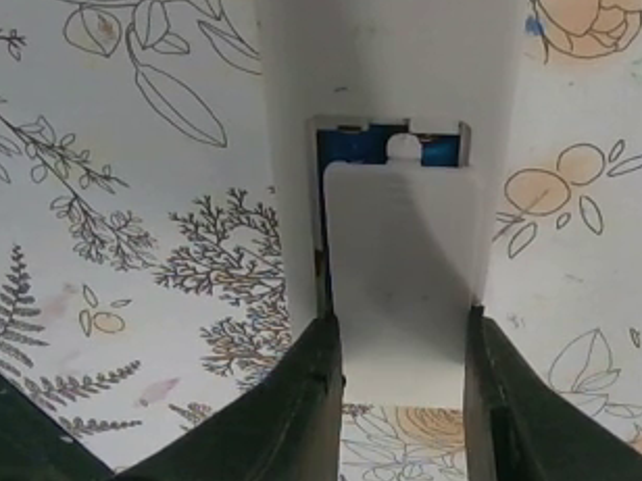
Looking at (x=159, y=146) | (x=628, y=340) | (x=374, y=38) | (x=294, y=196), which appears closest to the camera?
(x=374, y=38)

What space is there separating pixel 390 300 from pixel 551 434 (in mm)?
57

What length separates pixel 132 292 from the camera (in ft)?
0.605

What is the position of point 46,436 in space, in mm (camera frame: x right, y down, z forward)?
(-77, 55, 241)

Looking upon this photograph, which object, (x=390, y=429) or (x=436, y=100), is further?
(x=390, y=429)

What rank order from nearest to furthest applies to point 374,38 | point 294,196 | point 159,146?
point 374,38
point 294,196
point 159,146

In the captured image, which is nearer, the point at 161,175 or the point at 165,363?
the point at 161,175

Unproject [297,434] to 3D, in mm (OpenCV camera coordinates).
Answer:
(-2, 21, 92)

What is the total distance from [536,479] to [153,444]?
6.90 inches

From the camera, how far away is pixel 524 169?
5.79 inches

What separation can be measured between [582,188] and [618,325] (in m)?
0.044

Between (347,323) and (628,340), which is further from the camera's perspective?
(628,340)

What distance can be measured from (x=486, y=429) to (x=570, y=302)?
8.6cm

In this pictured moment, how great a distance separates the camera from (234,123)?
14.7 cm

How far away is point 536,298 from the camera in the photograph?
17.3 cm

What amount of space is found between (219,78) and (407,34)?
45mm

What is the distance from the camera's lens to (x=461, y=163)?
0.120m

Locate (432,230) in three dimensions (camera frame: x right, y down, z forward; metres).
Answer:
(0.018, -0.002, 0.129)

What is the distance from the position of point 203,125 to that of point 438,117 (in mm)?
50

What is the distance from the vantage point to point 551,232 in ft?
0.518

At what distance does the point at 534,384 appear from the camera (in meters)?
0.106

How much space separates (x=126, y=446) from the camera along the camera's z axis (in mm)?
236

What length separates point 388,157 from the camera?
12.1 cm
